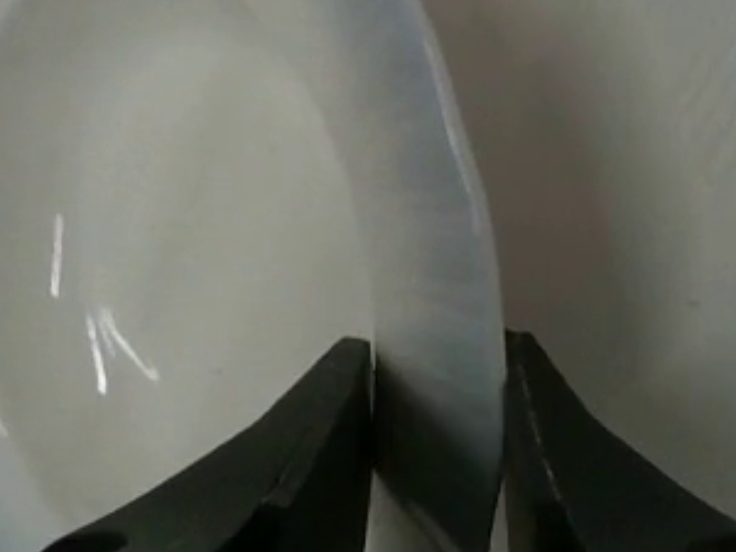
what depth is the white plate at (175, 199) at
0.203 meters

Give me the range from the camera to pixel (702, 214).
0.137 meters

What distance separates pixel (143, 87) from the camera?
0.197 meters

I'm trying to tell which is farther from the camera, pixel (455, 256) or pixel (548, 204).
pixel (548, 204)

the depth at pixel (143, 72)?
0.195 meters

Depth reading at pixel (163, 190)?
0.204 meters

